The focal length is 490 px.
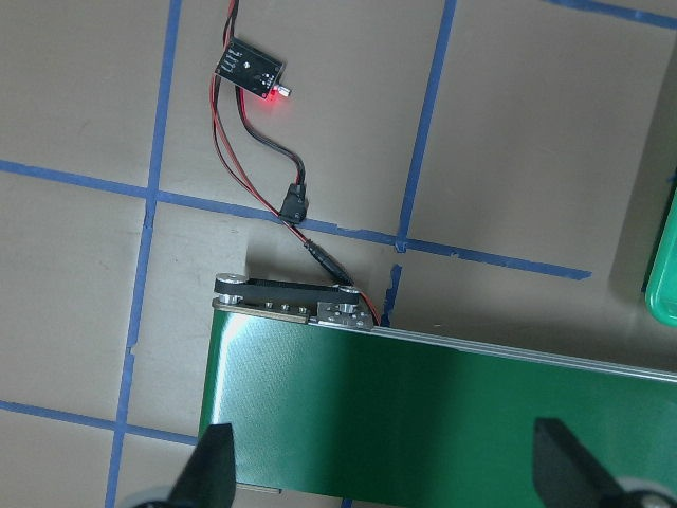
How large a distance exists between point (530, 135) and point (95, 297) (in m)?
0.446

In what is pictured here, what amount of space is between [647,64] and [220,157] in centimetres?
40.4

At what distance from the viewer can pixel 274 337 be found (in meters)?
0.402

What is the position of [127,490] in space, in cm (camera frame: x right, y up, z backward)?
(-22.6, -24.9, -51.1)

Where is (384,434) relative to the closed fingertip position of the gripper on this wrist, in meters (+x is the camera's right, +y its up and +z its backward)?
(0.023, -0.094, -0.251)

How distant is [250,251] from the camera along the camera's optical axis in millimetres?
473

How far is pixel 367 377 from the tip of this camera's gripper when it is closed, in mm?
249

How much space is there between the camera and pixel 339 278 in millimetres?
470

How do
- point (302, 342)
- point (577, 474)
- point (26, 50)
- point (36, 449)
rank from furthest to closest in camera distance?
point (36, 449) → point (26, 50) → point (302, 342) → point (577, 474)

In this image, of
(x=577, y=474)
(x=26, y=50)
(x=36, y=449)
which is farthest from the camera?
(x=36, y=449)

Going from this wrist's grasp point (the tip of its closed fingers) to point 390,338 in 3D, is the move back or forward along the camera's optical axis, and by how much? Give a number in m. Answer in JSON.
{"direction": "forward", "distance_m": 0.240}

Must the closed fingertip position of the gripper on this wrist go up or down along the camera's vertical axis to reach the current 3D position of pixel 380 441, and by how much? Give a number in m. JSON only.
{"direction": "down", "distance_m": 0.101}

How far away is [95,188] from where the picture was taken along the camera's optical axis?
46.6cm

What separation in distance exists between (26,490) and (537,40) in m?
0.680

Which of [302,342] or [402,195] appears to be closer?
[302,342]

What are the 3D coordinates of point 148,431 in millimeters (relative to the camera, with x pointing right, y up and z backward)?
(-200, -183, -501)

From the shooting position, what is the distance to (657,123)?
1.490 ft

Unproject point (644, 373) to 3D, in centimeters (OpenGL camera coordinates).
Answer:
(25.4, -10.1, -41.1)

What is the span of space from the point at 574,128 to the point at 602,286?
0.155 metres

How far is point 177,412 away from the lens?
0.498m

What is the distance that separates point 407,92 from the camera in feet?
1.481

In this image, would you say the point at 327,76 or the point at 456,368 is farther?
the point at 327,76

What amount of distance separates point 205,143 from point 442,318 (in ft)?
0.927

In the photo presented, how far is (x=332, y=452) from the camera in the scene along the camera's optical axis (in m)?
0.415

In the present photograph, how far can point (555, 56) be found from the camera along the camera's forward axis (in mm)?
446

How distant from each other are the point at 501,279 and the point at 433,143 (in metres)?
0.148
